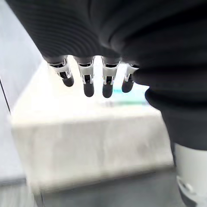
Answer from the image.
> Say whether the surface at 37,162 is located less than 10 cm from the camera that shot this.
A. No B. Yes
A
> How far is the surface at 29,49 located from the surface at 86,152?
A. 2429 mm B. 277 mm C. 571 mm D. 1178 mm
C
